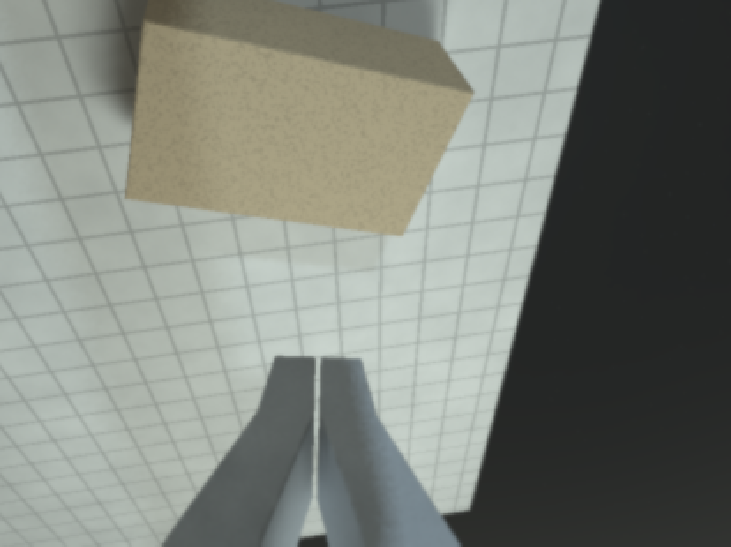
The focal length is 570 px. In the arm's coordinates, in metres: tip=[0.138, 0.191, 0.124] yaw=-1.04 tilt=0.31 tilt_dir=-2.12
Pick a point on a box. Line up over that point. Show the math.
Box: at (286, 110)
Where the gripper would land: (273, 92)
Offset right in the image: about 0.005 m
Offset up in the image: about -0.009 m
Image right, in the arm's axes = (cos(yaw), sin(yaw)) = (cos(-1.04), sin(-1.04)) = (0.506, -0.862)
Image up, in the arm's axes = (-sin(yaw), cos(yaw)) = (0.862, 0.506)
Move = offset right * image right + offset up * image up = 0.005 * (0.506, -0.862) + (-0.009) * (0.862, 0.506) = (-0.005, -0.009) m
Target = tip + move = (0.138, 0.191) + (-0.005, -0.009) = (0.133, 0.182) m
Distance to move = sqrt((-0.005)^2 + (-0.009)^2) = 0.010 m
Lined up already (within 0.02 m)? 0.010 < 0.02, so yes
